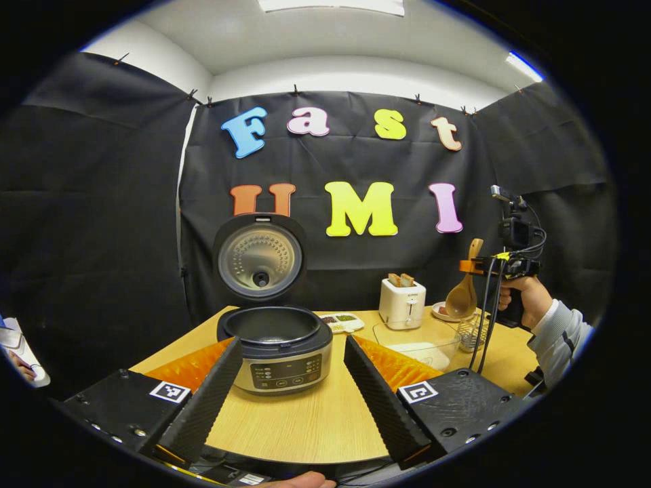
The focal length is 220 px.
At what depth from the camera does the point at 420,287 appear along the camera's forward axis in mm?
611

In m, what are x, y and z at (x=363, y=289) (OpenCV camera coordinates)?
(0.173, 0.226, 0.934)

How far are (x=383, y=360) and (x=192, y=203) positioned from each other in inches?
42.25

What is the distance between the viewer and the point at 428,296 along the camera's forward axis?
921 millimetres

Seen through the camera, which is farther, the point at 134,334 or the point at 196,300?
the point at 196,300

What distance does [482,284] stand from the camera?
0.845 m

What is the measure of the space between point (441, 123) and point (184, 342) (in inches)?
63.11

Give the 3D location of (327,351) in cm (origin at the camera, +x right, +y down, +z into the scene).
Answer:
(0.9, 21.2, 33.4)

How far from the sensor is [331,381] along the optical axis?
355 mm

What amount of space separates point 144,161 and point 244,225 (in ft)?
2.430

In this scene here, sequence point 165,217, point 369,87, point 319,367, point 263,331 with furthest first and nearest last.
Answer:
point 369,87, point 165,217, point 263,331, point 319,367

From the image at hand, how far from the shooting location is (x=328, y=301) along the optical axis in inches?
36.37

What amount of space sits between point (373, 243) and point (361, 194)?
10.08 inches

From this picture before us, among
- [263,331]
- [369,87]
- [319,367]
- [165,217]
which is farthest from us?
[369,87]

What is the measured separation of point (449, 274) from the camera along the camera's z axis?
901 millimetres

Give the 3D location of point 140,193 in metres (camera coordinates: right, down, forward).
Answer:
(-0.762, -0.247, 0.629)

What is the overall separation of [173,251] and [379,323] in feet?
3.097

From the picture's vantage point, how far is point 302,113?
0.923 m

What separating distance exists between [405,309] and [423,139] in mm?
941

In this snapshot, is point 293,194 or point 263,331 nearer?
point 263,331

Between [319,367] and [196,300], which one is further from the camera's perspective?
[196,300]

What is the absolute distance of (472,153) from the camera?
35.07 inches

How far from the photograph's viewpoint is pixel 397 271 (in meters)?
0.942
